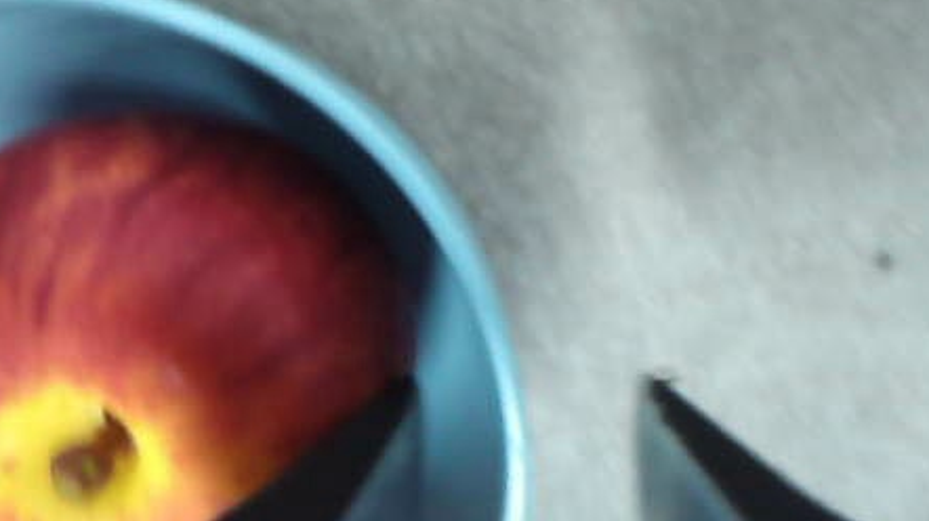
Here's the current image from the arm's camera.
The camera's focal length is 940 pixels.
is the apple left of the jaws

Yep.

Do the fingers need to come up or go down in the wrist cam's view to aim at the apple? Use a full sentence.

Seen from the hand camera, aiming at the apple calls for a shift up.

